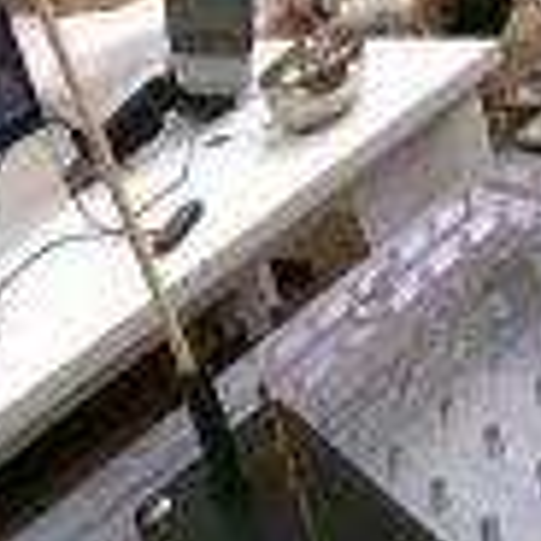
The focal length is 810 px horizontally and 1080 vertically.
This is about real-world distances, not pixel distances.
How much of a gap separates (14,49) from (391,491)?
0.76 metres

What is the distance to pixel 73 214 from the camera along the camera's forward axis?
36.61 inches

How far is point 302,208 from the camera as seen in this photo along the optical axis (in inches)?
28.01

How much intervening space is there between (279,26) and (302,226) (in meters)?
2.10

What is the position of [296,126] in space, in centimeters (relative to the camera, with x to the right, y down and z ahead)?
(2.6, -11.0, 80.7)

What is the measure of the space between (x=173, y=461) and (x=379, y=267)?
4.90 inches

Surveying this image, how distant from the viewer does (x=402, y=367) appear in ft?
1.10

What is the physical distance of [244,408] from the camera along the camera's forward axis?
36.0cm

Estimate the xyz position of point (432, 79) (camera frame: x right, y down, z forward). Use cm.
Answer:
(15.6, -14.0, 77.4)

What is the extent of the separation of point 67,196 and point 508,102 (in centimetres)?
144.4

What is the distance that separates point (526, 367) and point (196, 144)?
26.63 inches

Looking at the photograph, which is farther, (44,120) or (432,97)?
(44,120)

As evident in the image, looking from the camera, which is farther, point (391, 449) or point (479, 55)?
point (479, 55)

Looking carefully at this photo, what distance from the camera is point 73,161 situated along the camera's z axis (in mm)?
1092

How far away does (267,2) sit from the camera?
46.01 inches

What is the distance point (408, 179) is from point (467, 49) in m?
0.12

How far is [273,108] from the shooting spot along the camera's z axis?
0.81 meters

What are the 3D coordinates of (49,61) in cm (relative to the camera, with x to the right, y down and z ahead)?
(-27.9, -19.9, 99.8)

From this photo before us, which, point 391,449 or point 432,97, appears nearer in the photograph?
point 391,449

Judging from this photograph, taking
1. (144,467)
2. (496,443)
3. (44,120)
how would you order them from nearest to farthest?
(496,443) → (144,467) → (44,120)

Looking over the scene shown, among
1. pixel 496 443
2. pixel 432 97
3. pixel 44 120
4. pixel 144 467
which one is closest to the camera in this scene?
pixel 496 443

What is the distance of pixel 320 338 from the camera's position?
14.81 inches

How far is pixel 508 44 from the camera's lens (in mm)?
2248
